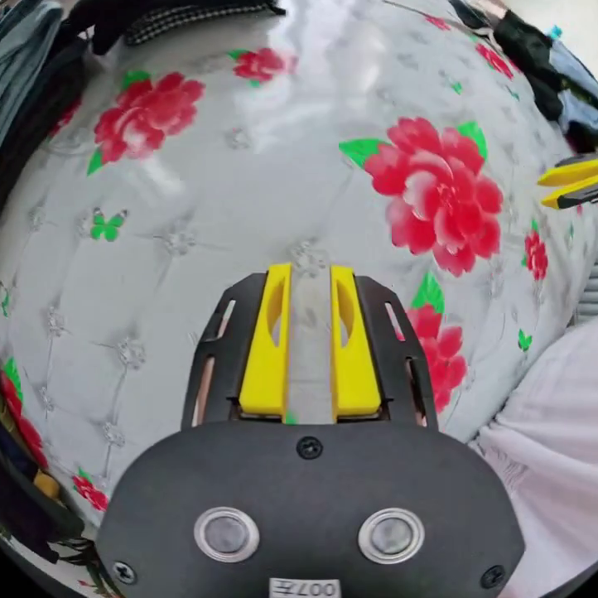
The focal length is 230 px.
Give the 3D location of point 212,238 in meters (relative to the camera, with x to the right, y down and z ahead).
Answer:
(-0.107, -0.072, 0.269)

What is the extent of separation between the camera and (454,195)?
0.28 metres

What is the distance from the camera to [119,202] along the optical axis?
25.5 cm

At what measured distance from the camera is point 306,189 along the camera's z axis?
10.77 inches

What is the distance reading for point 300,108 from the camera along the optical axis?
268 millimetres

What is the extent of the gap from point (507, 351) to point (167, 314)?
0.53 m

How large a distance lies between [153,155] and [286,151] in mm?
196

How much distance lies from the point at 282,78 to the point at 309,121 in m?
0.11

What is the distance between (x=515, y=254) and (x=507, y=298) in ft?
0.27

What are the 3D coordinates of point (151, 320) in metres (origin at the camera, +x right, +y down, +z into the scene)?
(-0.189, 0.032, 0.268)

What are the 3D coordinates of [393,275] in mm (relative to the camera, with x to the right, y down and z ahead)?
(120, -29, 282)

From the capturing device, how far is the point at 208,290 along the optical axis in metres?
0.27

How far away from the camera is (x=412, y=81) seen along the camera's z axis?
0.27m

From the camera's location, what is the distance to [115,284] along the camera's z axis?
0.855 feet

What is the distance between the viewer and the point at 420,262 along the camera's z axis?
11.18 inches

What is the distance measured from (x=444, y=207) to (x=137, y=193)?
44.2 cm

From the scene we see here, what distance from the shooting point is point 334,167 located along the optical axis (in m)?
0.27

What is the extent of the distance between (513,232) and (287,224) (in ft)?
1.31
